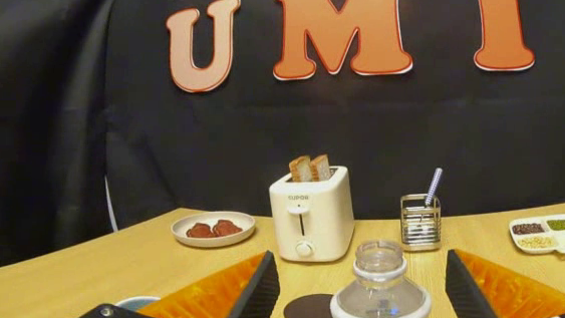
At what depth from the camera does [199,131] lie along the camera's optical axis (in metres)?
0.927

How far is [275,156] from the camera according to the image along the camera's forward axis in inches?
32.66

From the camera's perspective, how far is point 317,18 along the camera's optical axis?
71.6 centimetres

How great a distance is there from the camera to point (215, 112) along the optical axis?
0.891 metres

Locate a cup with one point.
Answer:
[137, 301]

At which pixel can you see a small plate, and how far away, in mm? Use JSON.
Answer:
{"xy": [213, 229], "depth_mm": 690}

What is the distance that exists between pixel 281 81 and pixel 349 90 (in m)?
0.175

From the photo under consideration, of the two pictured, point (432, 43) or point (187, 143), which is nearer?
point (432, 43)

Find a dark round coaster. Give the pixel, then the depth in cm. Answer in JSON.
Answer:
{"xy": [310, 311], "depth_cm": 37.8}

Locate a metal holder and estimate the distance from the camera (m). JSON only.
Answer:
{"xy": [420, 222], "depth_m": 0.508}

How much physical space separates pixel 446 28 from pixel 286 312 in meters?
0.695

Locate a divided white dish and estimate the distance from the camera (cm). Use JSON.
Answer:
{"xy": [552, 234], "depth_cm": 39.0}

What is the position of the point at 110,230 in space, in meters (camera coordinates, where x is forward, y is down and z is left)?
(1.127, 0.328, 0.680)

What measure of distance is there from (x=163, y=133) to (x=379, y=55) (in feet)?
2.299

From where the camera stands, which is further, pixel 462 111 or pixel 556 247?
pixel 462 111

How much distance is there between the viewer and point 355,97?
71.2cm

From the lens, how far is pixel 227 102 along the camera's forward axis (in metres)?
0.868

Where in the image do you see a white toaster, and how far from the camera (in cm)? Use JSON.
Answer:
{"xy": [311, 214], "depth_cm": 52.3}

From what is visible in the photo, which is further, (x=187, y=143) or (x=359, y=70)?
(x=187, y=143)

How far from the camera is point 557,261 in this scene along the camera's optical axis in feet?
1.097

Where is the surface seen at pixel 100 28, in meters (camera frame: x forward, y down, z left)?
(1.049, -0.530, 0.750)

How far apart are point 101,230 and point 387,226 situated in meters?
1.026

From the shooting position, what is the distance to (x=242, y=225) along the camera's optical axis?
2.392ft
